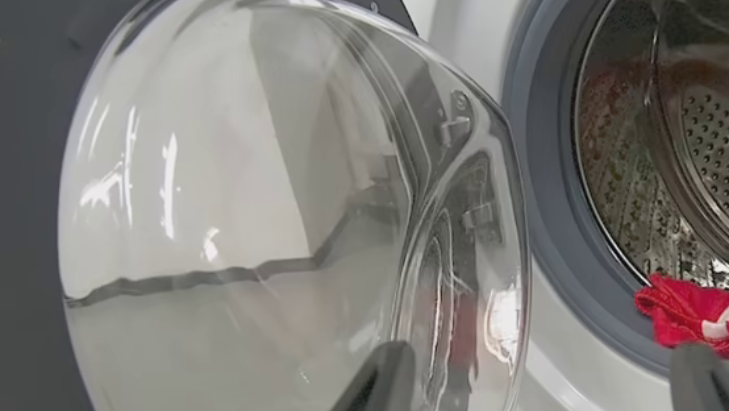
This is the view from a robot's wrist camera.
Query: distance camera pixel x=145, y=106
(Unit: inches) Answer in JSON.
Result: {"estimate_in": 10}
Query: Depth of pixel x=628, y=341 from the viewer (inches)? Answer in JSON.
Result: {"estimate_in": 19}
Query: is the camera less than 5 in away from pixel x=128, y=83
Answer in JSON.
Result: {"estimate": false}
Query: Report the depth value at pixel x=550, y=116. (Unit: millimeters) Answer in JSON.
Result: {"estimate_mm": 540}
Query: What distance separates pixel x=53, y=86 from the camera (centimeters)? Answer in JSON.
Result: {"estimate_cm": 25}
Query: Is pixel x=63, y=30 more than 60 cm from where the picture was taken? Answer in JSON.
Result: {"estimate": false}
